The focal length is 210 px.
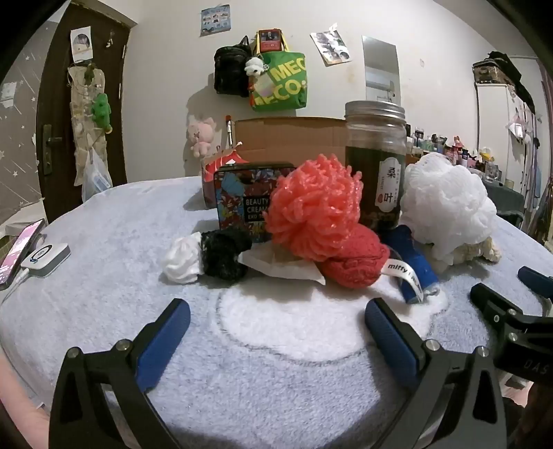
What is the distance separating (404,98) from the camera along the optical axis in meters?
1.079

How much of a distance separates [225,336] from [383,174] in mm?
159

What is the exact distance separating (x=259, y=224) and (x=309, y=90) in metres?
1.322

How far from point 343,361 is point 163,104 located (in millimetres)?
1599

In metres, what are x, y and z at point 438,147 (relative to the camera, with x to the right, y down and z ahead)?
(1.155, -0.660, 1.085)

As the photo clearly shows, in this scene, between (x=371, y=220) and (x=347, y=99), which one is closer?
(x=371, y=220)

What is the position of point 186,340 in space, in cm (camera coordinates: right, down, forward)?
(-4.6, 5.1, 9.2)

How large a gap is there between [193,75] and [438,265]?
1.546m

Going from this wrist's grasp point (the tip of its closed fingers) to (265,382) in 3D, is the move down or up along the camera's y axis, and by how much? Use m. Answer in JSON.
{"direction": "down", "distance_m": 0.024}

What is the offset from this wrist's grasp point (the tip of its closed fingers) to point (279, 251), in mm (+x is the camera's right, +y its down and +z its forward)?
(2, -27, 7)

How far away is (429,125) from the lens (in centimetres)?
115.8

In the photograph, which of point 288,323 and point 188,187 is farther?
point 188,187

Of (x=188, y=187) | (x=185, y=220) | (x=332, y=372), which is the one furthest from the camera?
(x=188, y=187)

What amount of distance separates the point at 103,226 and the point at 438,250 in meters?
0.385

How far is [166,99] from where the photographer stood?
1.054m

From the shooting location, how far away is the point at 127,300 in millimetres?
112

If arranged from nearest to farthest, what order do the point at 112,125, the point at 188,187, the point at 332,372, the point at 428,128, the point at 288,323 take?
the point at 332,372, the point at 288,323, the point at 188,187, the point at 112,125, the point at 428,128

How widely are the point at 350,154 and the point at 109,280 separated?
226 mm

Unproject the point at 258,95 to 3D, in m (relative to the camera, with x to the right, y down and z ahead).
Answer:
(-0.104, -0.787, 0.961)

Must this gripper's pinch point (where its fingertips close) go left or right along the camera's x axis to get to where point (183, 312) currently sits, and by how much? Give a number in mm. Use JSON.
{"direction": "left", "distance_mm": 48}

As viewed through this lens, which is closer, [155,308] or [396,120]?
[155,308]

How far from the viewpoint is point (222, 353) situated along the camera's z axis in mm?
87

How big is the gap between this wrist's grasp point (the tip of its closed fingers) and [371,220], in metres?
0.103

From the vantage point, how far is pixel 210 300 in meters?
0.119

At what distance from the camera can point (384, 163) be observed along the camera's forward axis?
146mm

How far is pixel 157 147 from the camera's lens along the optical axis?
1.206m

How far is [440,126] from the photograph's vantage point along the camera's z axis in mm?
1148
